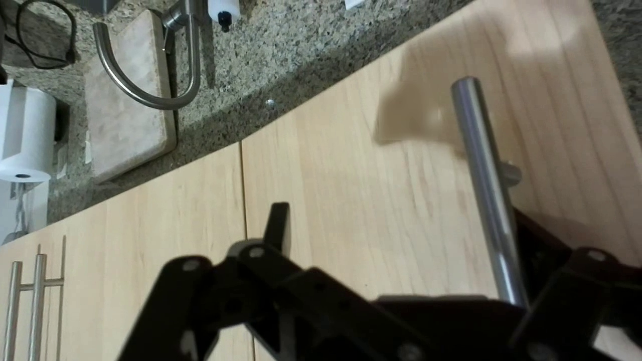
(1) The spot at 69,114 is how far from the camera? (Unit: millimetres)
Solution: 1357 mm.
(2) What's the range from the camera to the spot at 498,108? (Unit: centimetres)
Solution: 20.7 cm.
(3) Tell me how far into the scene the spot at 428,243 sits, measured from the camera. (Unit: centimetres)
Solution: 21.6 cm.
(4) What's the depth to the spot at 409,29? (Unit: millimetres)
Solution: 601 mm.
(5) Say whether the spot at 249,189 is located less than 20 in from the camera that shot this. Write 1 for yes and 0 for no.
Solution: 1
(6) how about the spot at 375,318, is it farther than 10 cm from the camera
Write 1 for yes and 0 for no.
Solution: 0
